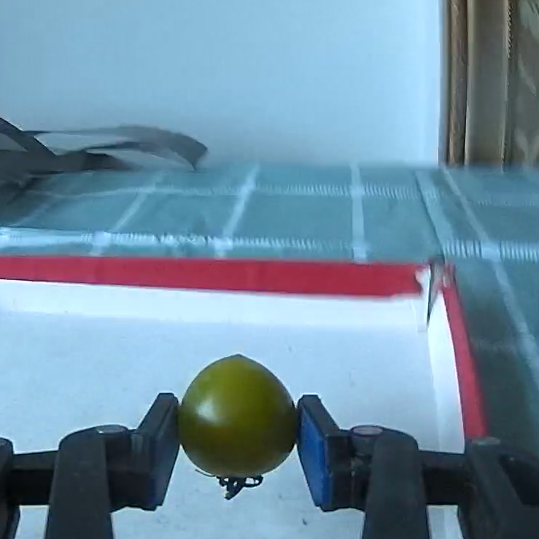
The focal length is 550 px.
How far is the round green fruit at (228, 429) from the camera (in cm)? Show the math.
Physical size ≈ 2.9 cm
Endpoints: (194, 464), (279, 379)
Size in the image = sqrt((279 - 194)^2 + (464 - 379)^2) = 120 px
Depth = focal length * physical size / size in the image = 550 * 2.9 / 120 = 13.3 cm
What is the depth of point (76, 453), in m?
0.084
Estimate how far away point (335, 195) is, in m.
0.441
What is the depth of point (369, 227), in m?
0.384
